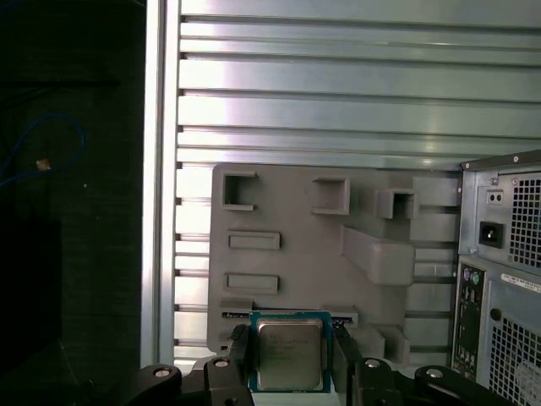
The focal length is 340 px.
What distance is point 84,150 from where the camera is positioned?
1.19 m

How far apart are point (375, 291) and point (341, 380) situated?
10.56 inches

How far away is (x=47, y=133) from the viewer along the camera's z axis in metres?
1.19

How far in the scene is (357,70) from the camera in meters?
0.36

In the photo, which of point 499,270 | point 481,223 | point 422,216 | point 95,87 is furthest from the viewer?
point 95,87

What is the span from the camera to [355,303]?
0.37 metres

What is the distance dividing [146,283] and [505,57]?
18.44 inches

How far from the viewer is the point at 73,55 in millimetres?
1175

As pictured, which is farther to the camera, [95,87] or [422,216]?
[95,87]

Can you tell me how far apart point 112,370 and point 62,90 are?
40.64 inches

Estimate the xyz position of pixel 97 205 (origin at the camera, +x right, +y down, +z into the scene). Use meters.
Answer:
(-0.625, -0.004, 1.199)

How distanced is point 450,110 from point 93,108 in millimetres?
1194

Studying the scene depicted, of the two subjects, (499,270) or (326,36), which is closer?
(499,270)

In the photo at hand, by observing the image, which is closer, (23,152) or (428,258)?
(428,258)

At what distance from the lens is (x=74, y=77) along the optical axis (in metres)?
1.18

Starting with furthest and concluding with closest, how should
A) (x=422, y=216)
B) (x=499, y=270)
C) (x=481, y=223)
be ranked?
(x=422, y=216) → (x=481, y=223) → (x=499, y=270)

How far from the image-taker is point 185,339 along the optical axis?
0.38 meters

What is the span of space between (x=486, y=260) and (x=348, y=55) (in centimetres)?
25.8

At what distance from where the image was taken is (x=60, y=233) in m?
1.20

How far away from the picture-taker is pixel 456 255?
373mm

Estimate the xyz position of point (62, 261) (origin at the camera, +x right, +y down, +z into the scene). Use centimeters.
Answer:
(-75.9, 19.9, 120.3)

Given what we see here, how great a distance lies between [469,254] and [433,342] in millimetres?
110

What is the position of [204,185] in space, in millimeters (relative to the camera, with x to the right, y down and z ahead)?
(-73, -24, 369)
